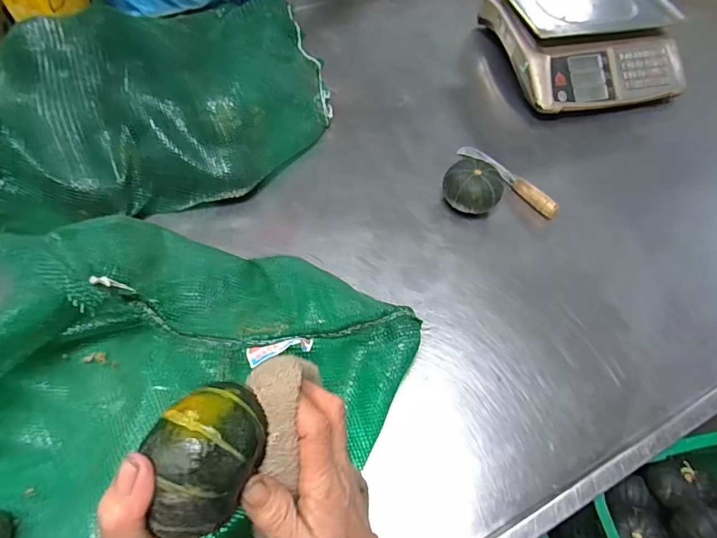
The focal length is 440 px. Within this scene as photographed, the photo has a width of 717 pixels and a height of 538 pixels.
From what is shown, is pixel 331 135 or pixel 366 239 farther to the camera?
pixel 331 135

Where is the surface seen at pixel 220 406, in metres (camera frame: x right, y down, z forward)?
(-0.074, 0.075, 0.245)

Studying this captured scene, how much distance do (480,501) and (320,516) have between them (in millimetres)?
315

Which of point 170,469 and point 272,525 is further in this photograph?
point 272,525

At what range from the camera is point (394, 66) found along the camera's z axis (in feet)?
3.02

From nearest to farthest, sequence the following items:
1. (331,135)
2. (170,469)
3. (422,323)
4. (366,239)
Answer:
(170,469) → (422,323) → (366,239) → (331,135)

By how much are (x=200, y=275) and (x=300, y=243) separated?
16.3 centimetres

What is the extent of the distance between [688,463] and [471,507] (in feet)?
1.66

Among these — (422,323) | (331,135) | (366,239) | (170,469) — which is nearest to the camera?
(170,469)

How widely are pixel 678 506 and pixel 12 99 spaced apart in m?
1.19

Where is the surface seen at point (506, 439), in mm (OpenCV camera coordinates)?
(184, 211, 537)

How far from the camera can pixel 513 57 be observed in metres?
0.85

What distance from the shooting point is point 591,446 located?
0.53 m

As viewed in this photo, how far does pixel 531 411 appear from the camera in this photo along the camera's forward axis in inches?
21.79

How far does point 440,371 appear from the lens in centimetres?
58.1

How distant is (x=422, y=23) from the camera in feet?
3.35

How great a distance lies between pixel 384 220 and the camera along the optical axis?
2.312ft

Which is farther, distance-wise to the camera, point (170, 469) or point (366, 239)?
point (366, 239)

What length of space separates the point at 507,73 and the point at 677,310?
1.885 ft

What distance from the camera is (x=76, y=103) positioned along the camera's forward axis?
67.9 cm

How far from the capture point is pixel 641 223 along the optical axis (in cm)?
69.1

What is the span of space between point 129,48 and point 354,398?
650 mm

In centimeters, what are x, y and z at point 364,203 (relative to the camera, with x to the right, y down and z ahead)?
(1.1, -10.8, 72.1)
